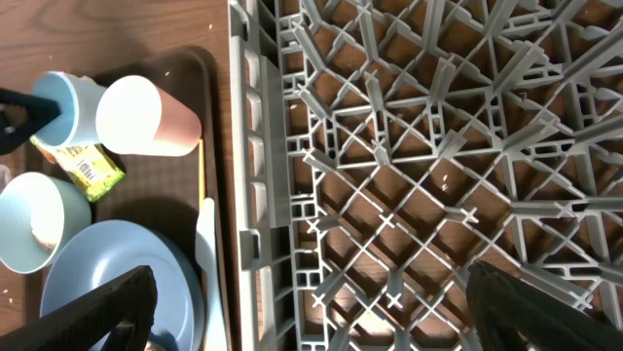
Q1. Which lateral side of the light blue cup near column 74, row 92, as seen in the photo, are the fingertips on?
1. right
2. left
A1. 1

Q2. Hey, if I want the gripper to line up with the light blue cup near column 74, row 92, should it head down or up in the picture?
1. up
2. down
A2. 1

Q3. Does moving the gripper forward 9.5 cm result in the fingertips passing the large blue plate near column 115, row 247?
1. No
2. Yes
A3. 1

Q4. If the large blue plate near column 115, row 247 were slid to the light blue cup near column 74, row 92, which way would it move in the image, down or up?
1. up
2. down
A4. 1

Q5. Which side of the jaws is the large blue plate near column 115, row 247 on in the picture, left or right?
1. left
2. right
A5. 1

